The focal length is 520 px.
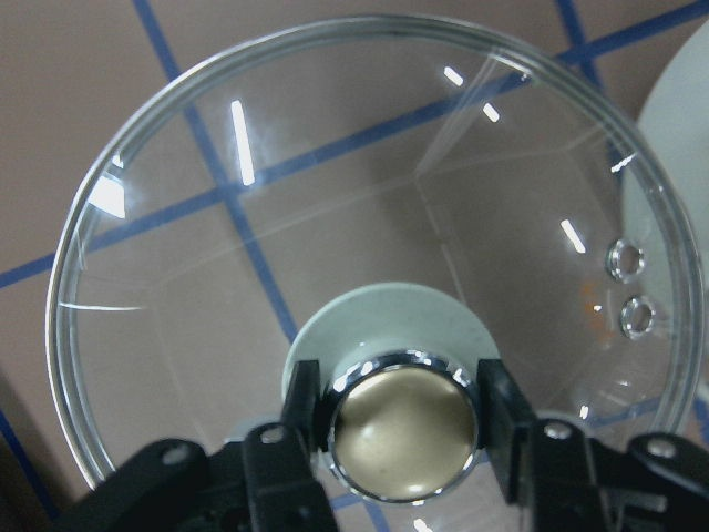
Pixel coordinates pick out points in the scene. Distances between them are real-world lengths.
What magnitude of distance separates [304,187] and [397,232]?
0.063 meters

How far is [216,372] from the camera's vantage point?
347 mm

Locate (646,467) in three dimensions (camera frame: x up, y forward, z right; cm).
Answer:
(-3.9, 9.9, 5.4)

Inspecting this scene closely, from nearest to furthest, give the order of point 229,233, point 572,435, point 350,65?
point 572,435 → point 350,65 → point 229,233

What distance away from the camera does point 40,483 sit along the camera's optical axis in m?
0.370

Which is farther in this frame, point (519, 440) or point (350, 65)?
point (350, 65)

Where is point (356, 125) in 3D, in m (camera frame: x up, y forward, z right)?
(0.081, 0.305, -0.004)

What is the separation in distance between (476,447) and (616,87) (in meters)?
0.245

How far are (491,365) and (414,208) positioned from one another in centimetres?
18.3

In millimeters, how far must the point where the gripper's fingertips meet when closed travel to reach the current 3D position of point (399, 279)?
169

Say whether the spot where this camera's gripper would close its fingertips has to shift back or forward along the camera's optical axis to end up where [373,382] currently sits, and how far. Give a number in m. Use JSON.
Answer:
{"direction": "back", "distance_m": 0.028}

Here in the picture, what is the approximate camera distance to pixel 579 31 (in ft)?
0.943

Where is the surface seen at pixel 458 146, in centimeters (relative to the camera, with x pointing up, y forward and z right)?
(6.9, 30.6, 5.6)

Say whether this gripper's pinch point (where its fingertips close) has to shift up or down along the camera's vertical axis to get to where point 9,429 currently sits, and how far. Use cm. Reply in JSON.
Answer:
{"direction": "down", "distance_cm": 7.8}

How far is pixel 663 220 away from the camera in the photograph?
194 millimetres

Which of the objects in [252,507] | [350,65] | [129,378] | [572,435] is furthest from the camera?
[129,378]

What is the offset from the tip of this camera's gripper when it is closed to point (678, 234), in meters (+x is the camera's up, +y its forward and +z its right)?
(0.050, 0.035, 0.107)

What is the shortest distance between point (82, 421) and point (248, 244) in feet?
0.503

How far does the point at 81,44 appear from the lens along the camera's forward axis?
30.4cm

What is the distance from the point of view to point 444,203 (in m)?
0.316

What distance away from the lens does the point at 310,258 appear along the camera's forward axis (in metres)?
0.326

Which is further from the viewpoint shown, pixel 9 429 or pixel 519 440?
pixel 9 429

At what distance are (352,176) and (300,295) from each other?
0.082m

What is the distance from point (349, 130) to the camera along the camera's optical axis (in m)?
0.306

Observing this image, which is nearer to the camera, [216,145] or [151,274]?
[216,145]

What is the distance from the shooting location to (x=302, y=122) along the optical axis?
0.303 meters

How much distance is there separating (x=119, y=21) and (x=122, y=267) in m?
0.146
